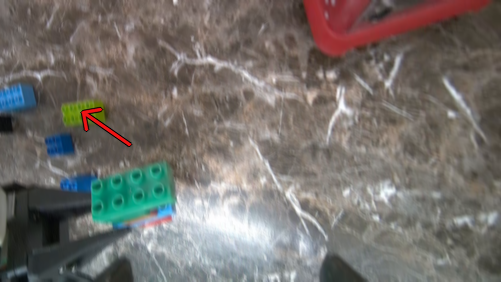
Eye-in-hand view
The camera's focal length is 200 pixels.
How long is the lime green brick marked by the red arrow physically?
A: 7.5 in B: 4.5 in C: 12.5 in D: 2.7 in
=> D
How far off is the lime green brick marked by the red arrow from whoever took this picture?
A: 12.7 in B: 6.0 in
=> A
